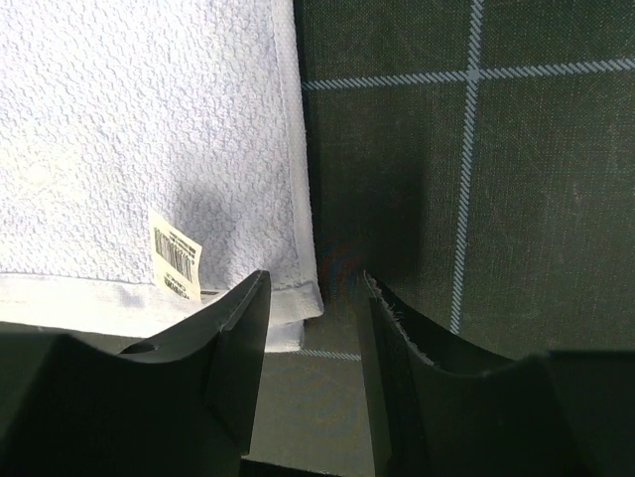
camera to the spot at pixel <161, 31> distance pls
The depth of the spot at pixel <161, 31> is 0.13 m.
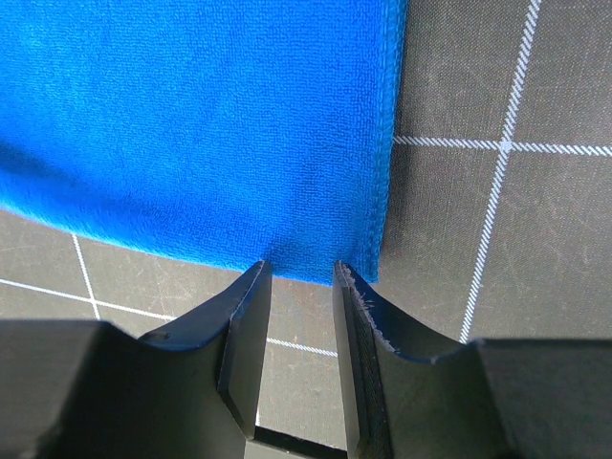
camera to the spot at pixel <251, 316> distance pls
The depth of the spot at pixel <251, 316> is 0.10 m.
